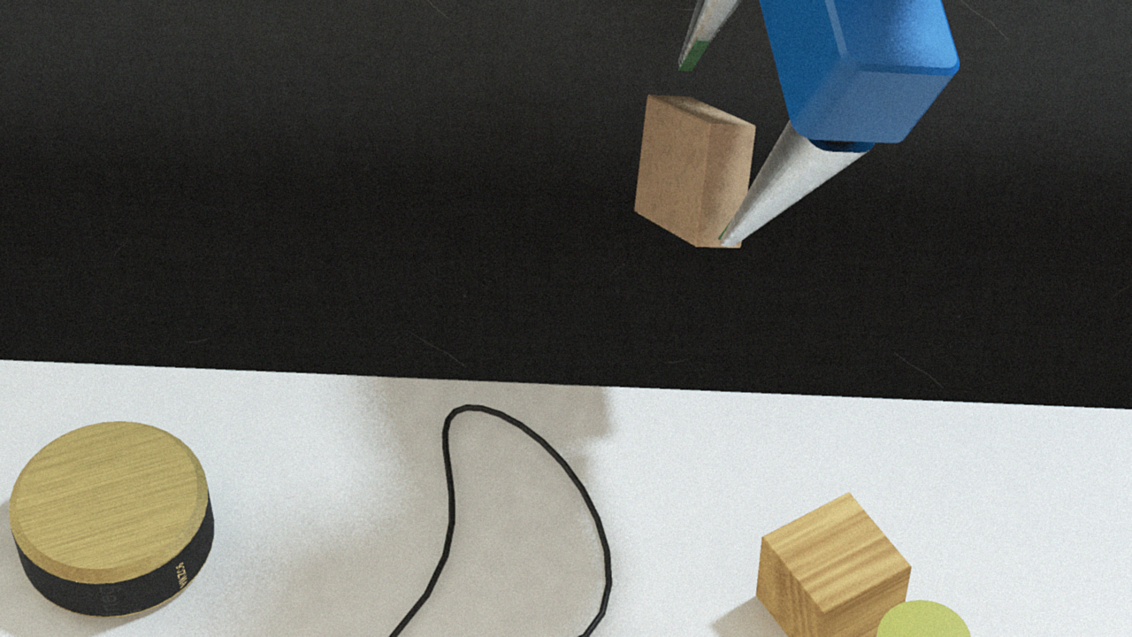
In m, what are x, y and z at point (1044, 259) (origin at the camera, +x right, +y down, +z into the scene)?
(0.237, -0.029, 1.237)

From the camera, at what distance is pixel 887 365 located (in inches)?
51.49

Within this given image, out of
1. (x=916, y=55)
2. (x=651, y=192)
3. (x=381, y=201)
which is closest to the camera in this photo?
(x=916, y=55)

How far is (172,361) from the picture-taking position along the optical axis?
1.339m

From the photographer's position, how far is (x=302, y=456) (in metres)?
1.124

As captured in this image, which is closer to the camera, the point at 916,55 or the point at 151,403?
the point at 916,55

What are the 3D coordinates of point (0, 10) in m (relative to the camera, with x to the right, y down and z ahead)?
(-0.260, -0.141, 1.145)

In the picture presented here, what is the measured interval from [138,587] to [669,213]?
278 mm

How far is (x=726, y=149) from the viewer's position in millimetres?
1055

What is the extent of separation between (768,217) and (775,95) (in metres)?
0.150

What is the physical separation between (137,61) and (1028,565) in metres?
0.468

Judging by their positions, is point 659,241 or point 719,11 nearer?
point 719,11

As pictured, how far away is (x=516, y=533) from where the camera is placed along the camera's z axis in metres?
1.097

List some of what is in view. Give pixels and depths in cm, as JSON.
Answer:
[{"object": "can", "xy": [112, 518], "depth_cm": 106.0}]

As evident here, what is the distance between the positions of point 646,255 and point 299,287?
0.595 ft

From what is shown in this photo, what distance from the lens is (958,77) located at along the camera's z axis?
114.4 cm

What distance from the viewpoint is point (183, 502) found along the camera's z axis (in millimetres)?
1065

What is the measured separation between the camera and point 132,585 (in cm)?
105.0
